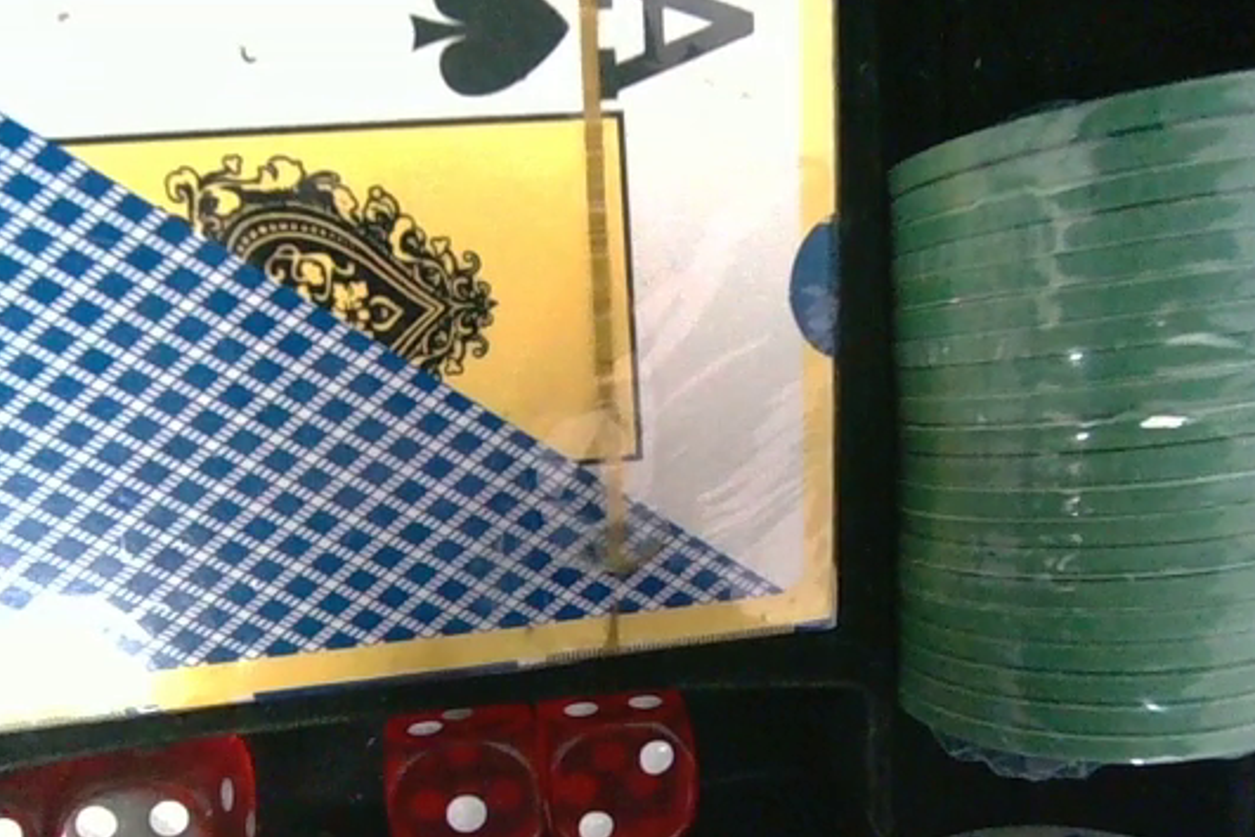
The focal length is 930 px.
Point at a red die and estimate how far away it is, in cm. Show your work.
Location: (462, 767)
Edge pixels: (386, 799), (537, 789)
Size in the image = √((537 − 386)² + (799 − 789)²) = 151 px
Real size ≈ 1.6 cm
Distance from the camera = focal length × real size / size in the image = 930 × 1.6 / 151 = 9.9 cm
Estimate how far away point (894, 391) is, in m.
0.09
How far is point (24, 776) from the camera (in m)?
0.09
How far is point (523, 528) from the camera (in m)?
0.09
